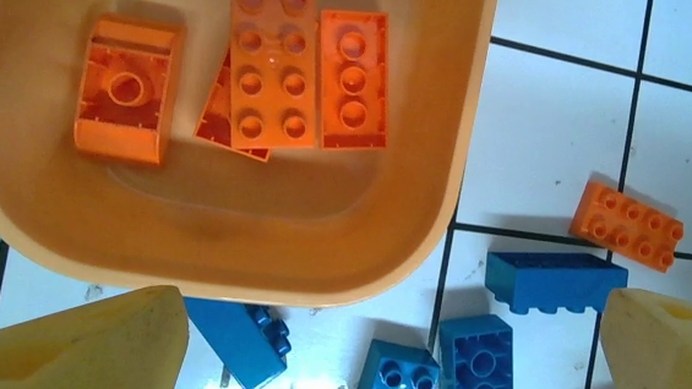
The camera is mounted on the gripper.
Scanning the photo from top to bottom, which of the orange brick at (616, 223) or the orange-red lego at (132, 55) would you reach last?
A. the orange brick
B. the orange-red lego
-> A
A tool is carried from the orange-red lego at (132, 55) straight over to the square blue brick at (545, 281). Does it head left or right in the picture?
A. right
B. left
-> A
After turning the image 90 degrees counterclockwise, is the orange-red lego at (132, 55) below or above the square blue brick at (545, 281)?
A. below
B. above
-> A
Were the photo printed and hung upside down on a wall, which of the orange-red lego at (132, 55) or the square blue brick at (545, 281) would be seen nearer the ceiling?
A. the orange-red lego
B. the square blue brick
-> B
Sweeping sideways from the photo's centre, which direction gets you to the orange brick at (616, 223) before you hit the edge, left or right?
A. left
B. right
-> B
